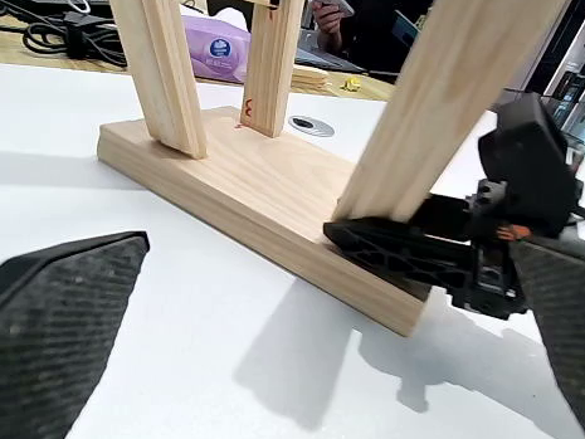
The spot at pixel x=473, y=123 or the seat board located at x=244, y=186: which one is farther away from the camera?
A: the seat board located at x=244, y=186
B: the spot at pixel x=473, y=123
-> A
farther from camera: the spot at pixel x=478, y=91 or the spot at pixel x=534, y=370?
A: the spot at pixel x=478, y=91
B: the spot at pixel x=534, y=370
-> B
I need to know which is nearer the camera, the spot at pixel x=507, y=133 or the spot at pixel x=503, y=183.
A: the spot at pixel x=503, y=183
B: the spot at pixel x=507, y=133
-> B
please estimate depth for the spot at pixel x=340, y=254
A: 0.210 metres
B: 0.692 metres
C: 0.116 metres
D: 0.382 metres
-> A
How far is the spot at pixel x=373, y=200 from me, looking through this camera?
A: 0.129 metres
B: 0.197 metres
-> B
